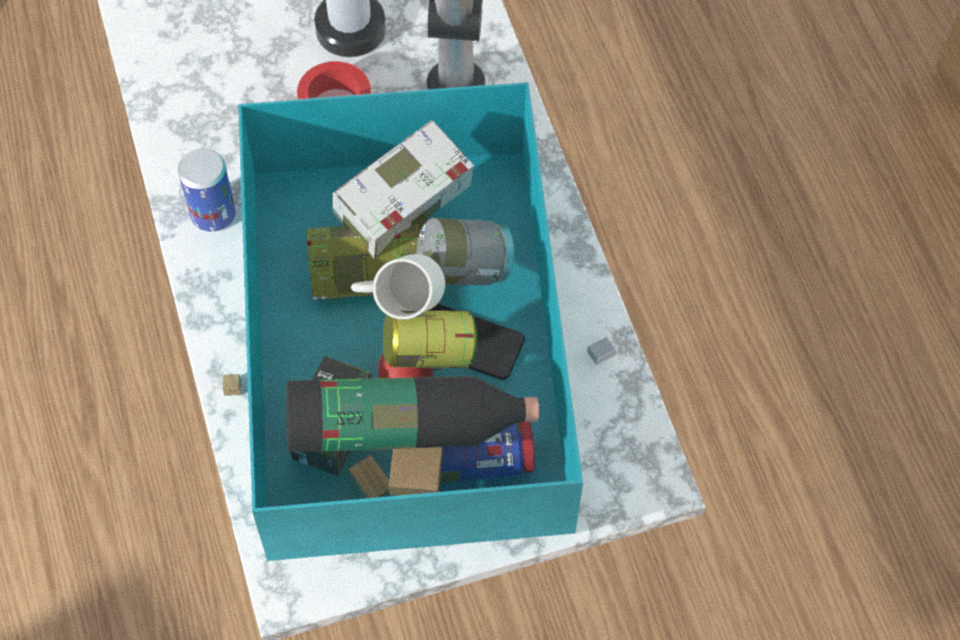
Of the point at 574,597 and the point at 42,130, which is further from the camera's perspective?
the point at 42,130

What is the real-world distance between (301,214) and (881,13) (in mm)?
1682

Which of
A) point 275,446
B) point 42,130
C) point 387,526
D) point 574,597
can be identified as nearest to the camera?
point 387,526

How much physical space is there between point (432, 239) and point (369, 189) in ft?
0.369

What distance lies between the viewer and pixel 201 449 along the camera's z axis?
3061 millimetres

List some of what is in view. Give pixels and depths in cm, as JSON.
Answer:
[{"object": "jar", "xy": [468, 250], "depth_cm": 220.5}, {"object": "can", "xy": [430, 340], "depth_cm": 213.6}]

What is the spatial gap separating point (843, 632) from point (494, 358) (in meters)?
1.005

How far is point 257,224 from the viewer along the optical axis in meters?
2.384

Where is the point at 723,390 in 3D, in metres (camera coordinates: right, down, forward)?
(0.456, 0.132, 3.124)

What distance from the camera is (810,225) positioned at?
329.8cm

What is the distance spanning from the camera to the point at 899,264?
10.683 ft

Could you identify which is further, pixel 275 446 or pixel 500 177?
pixel 500 177

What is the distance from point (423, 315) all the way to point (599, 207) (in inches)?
48.24

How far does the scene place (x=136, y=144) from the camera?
245.3 cm

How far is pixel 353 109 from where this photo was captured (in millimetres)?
2311

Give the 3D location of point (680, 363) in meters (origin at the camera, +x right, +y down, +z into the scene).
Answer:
(0.379, 0.082, 3.150)

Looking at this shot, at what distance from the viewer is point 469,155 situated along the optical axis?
243.8cm

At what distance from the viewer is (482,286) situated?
2.338 metres
